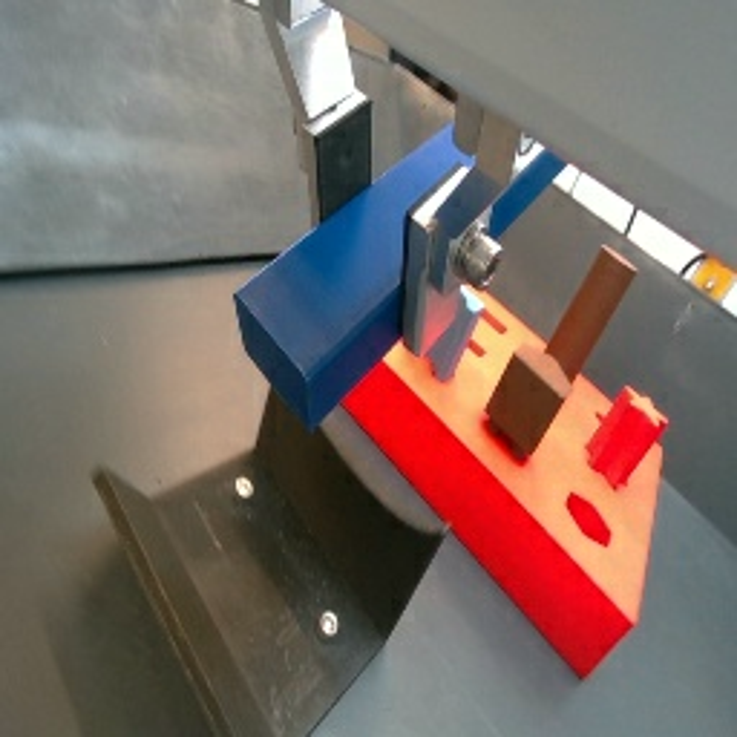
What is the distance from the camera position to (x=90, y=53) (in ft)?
1.157

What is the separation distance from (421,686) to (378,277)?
18.8cm

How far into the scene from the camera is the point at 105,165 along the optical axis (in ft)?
1.149

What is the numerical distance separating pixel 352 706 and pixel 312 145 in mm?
195

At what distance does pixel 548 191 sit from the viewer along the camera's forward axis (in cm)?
57.6

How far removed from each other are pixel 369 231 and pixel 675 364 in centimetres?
51.5

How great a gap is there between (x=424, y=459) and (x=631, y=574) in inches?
5.63

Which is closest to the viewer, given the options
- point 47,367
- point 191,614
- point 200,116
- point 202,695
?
point 202,695

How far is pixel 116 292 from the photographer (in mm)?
340

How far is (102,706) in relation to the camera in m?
0.180

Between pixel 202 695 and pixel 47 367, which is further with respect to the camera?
pixel 47 367

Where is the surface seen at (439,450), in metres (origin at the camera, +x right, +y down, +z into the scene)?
(0.056, 0.044, 0.318)

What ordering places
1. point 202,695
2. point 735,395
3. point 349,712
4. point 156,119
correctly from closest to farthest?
point 202,695
point 349,712
point 156,119
point 735,395

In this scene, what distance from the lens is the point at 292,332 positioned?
11.5 cm

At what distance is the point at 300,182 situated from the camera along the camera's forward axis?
50.5 centimetres

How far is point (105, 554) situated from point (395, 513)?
0.143 metres

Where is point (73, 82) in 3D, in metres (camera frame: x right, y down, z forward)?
(-0.220, -0.165, 0.341)

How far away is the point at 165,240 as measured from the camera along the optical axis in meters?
0.380

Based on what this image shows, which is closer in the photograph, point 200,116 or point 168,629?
point 168,629

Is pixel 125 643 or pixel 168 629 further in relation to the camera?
pixel 125 643

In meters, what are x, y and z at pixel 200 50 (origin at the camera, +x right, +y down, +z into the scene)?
(-0.154, -0.229, 0.428)

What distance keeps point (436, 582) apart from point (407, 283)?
0.207 m

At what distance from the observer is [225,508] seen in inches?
9.90
